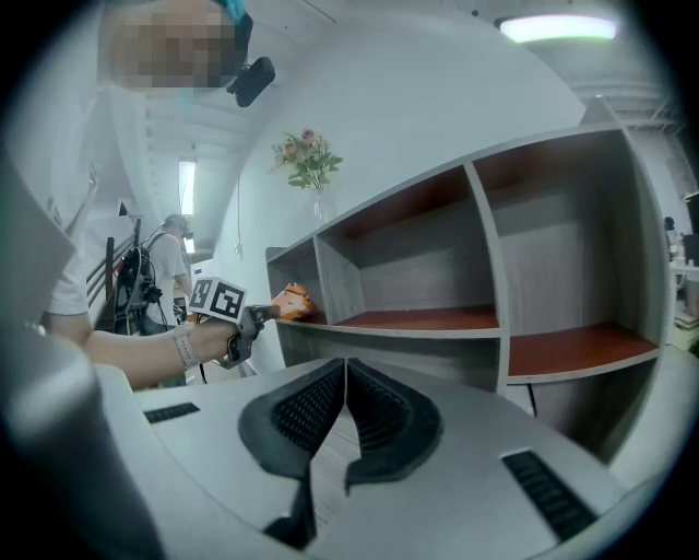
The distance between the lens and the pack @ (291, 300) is 437 mm.
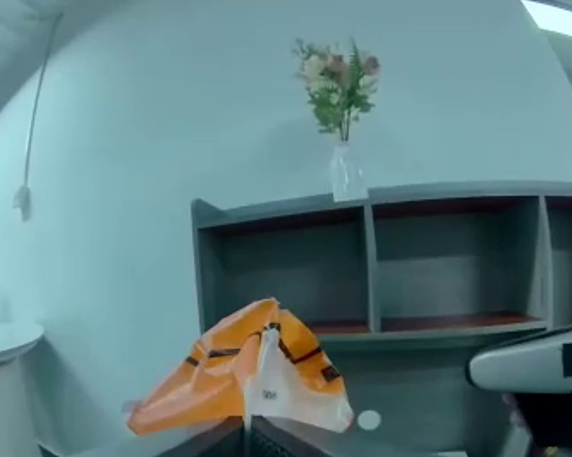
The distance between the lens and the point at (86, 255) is 717 mm.
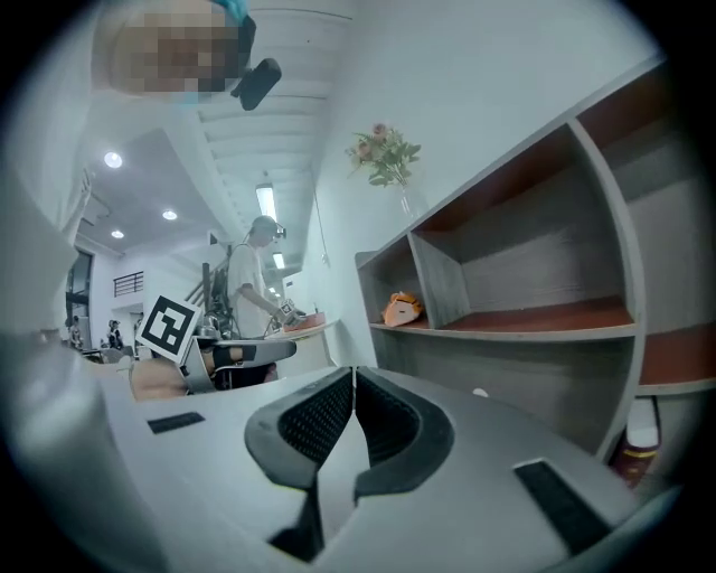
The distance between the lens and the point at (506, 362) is 282 mm.
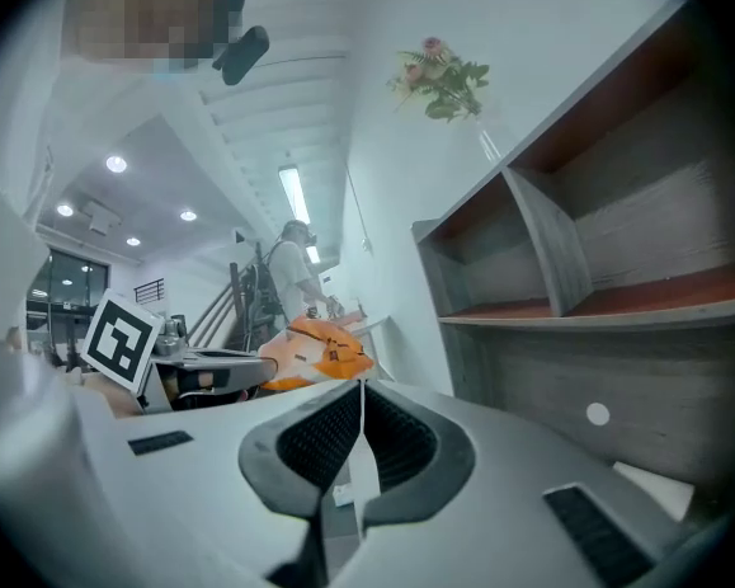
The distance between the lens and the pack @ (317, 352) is 205 mm.
